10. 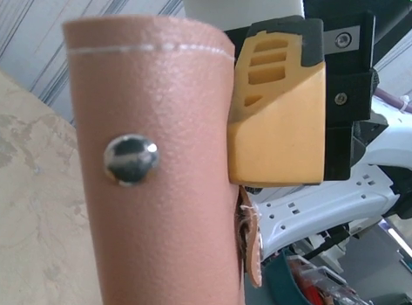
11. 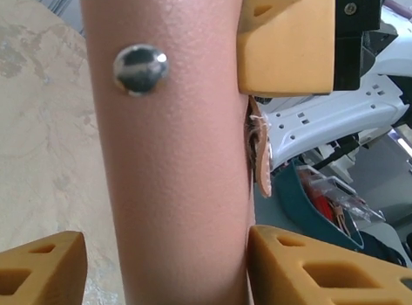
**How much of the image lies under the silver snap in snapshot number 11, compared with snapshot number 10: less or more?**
more

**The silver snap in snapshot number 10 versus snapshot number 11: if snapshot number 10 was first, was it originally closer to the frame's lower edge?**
yes

